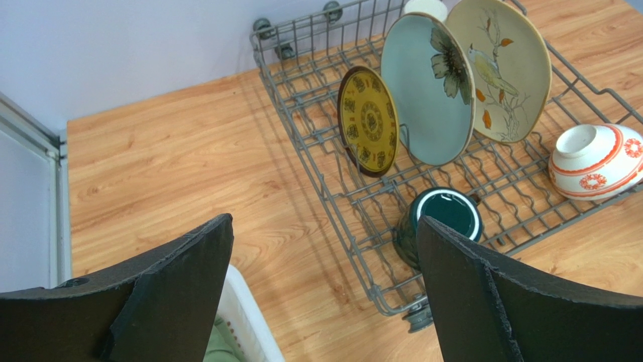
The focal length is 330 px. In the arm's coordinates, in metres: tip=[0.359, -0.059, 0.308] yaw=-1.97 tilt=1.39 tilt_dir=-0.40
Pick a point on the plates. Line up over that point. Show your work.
Plates: at (426, 87)
Where the gripper would land: (332, 316)
Error right in the image ~ 0.129 m
Error up in the image ~ 0.269 m
Image right, in the arm's axes = (cos(yaw), sin(yaw)) = (cos(-1.97), sin(-1.97)) = (-0.389, -0.921)
Image up, in the arm's axes = (-sin(yaw), cos(yaw)) = (0.921, -0.389)
Move = error right * image right + error up * image up = 0.129 * (-0.389, -0.921) + 0.269 * (0.921, -0.389) = (0.198, -0.223) m
Target = tip + move = (0.359, -0.059) + (0.198, -0.223) = (0.557, -0.282) m
Distance to move = sqrt(0.198**2 + (-0.223)**2) = 0.298 m
Lined up to begin with (within 0.02 m)? 0.298 >= 0.02, so no
